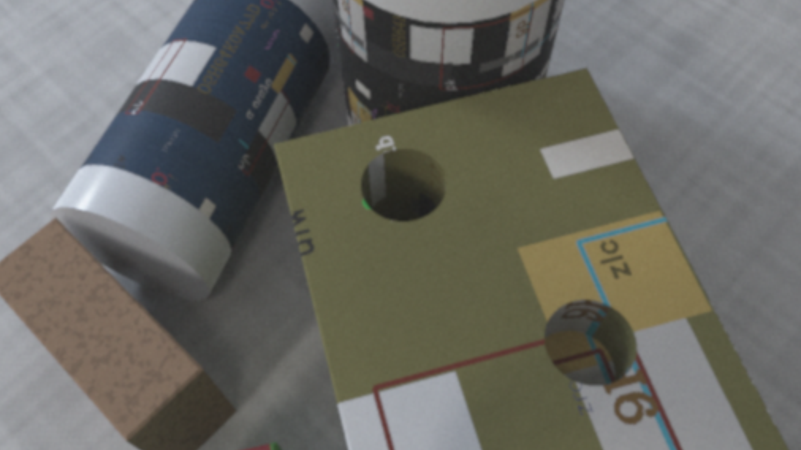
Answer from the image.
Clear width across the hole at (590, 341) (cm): 2.1
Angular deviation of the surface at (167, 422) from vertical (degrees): 0
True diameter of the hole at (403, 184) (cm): 2.3
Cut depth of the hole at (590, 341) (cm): 2.1
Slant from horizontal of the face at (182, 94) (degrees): 4
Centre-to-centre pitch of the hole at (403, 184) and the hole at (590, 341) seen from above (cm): 6.1
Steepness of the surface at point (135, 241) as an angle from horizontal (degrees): 90
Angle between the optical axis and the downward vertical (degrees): 29
